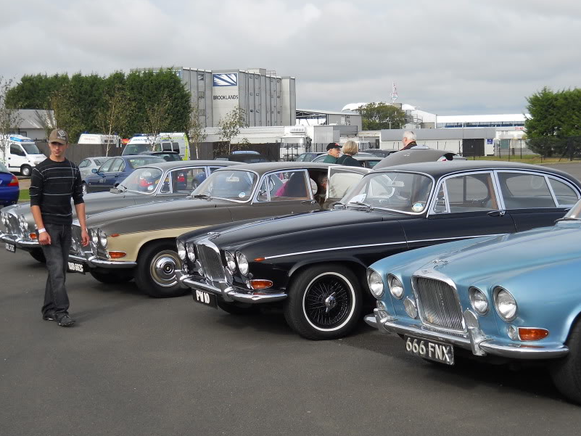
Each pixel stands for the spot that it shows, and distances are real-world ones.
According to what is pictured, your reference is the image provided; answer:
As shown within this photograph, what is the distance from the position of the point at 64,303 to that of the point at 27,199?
22133 millimetres

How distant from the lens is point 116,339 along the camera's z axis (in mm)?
7941

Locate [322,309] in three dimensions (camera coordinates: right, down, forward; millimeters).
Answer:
(298, 854, 7608)

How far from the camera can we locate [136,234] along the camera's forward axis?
32.6ft

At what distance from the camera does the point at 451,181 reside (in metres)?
8.15

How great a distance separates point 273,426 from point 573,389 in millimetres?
1933

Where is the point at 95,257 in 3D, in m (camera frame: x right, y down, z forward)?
(-2.38, 0.48, 10.01)

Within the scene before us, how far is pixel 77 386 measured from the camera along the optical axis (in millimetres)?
6288

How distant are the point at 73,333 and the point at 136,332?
0.64m

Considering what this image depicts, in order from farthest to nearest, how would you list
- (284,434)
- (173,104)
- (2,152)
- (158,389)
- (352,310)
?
1. (173,104)
2. (2,152)
3. (352,310)
4. (158,389)
5. (284,434)

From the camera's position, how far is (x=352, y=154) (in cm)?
1303

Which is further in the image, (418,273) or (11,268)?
(11,268)

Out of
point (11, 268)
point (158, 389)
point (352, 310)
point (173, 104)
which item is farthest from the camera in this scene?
point (173, 104)

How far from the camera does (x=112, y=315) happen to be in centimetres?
917

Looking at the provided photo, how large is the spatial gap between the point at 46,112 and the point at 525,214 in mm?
66781

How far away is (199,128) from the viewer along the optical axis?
51.4m

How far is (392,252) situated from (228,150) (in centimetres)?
4507

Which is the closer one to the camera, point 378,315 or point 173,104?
point 378,315

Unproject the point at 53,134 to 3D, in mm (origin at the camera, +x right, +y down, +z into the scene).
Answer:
(-2486, -874, 8637)

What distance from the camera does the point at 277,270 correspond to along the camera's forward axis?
7.46 m

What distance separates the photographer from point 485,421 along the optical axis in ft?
16.8

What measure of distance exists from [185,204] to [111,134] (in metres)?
45.1
